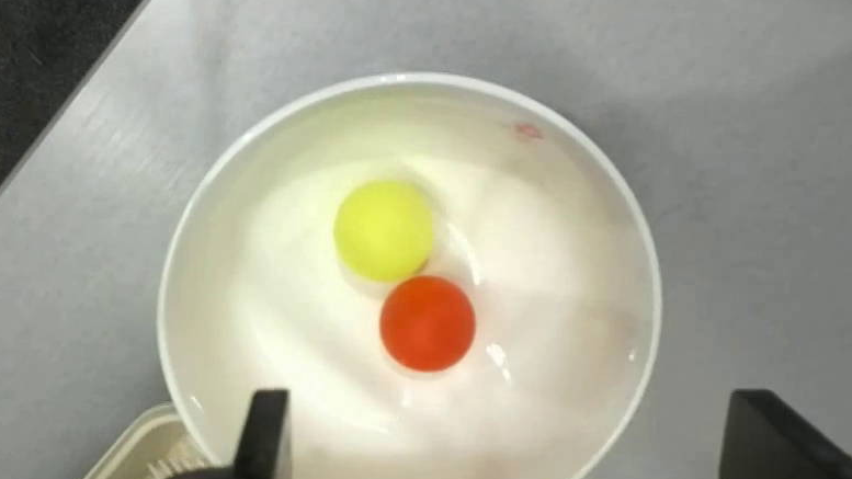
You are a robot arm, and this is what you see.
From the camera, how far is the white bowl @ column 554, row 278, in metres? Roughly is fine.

Roughly 0.32 m.

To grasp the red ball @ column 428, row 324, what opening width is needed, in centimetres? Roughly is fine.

Roughly 4 cm.

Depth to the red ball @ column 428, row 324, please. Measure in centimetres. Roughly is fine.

Roughly 32 cm.

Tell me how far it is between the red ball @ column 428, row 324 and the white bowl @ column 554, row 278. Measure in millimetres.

Roughly 54 mm.

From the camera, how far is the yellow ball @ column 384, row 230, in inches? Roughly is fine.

Roughly 12 in.

